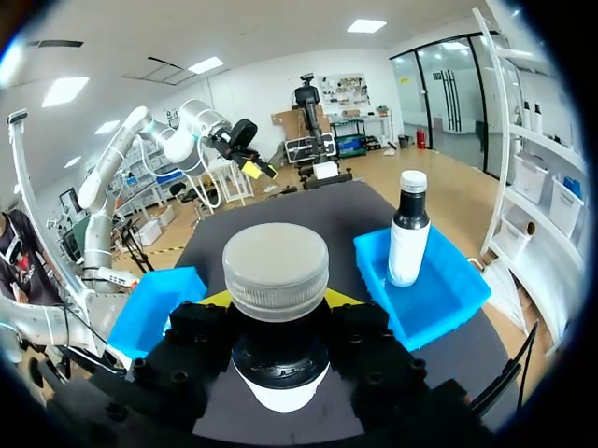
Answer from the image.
Along the viewing direction, how far away is the grey cap seen at (277,271)? -> 7.2cm
How wide do my fingers need to spread to hold the grey cap seen at (277,271)? -> 4.2cm
